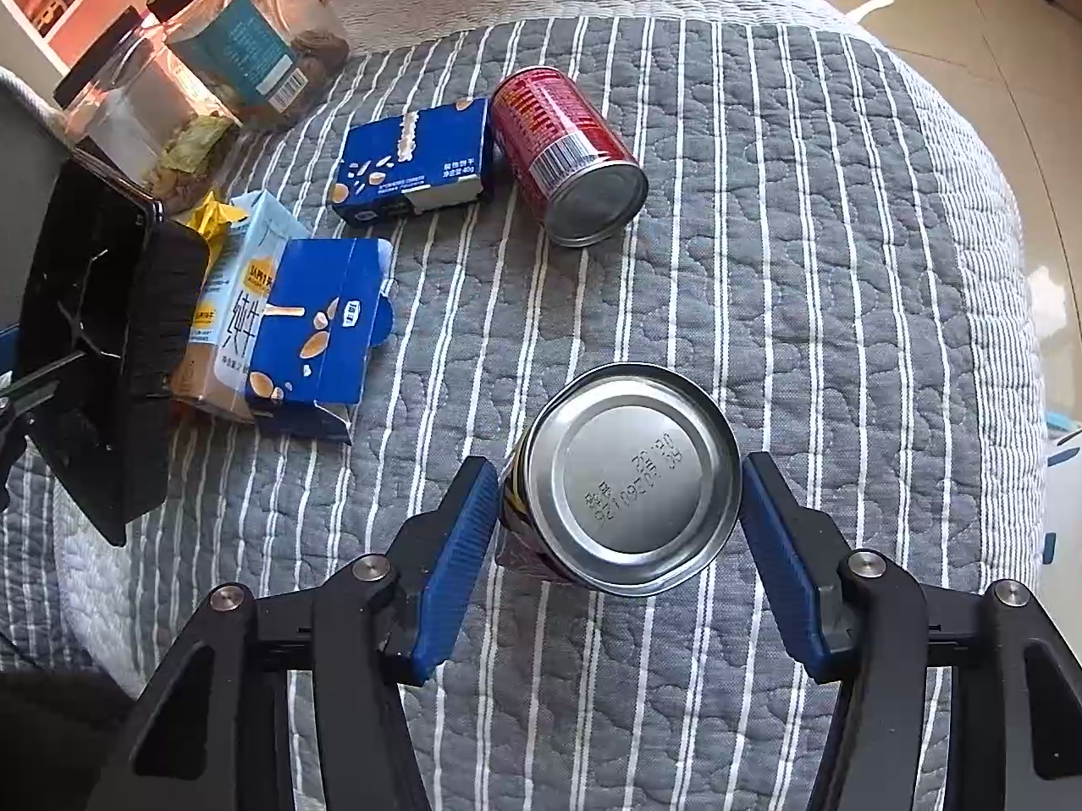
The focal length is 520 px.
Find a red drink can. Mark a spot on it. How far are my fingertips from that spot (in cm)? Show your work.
Where the fingertips would meet: pixel (622, 476), depth: about 12.9 cm
Red drink can: pixel (584, 186), depth: about 21.2 cm
Ahead = object depth - fingertip depth = 21.2 - 12.9 = 8.3 cm
Right of the fingertips: about -1.5 cm
Down from the fingertips: about -9.8 cm
Distance = sqrt(ahead^2 + right^2 + down^2) = sqrt(8.3^2 + (-1.5)^2 + (-9.8)^2) = 12.9 cm
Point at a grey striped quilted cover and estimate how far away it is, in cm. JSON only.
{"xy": [819, 255], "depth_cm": 23.3}
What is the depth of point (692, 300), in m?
0.23
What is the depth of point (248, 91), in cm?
26.6
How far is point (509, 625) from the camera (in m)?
0.19
